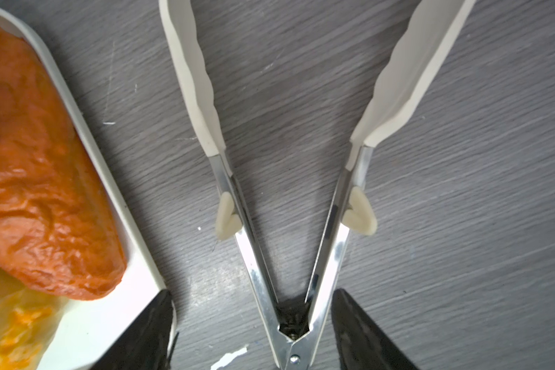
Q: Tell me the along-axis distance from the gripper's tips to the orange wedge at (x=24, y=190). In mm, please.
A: Something like 29 mm.
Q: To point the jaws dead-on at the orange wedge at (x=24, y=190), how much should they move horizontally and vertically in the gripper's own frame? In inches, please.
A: Shift 4.0 in left and 1.2 in up.
